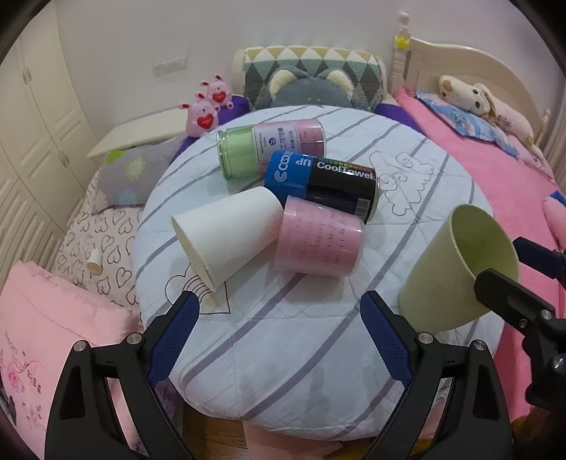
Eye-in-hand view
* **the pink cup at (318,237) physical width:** 2.5 in
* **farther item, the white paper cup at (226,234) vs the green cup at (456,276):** The white paper cup
